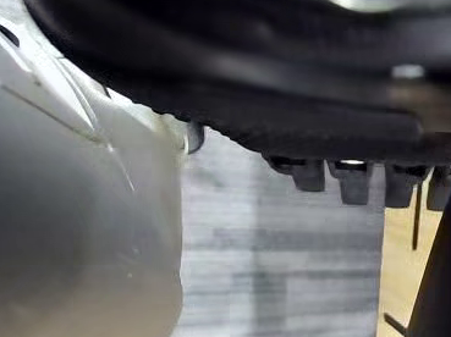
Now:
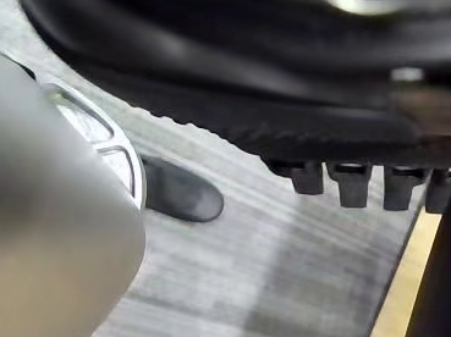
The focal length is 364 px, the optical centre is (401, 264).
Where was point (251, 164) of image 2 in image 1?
hidden
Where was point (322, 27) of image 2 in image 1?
on the gripper
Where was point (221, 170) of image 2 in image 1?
hidden
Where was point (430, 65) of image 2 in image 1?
on the gripper
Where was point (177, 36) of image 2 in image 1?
on the gripper
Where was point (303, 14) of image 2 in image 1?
on the gripper
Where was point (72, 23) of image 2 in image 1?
on the gripper
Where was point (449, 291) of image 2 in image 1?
on the gripper
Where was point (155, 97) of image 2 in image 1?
on the gripper
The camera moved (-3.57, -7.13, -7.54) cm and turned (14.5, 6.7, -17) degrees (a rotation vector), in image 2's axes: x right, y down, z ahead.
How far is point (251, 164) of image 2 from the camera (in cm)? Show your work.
In image 1: hidden, so can't triangulate
Depth by eye ≈ 58.7 cm
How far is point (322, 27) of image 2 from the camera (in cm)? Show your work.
In image 1: it moves with the camera, so can't triangulate
Depth by eye ≈ 4.0 cm
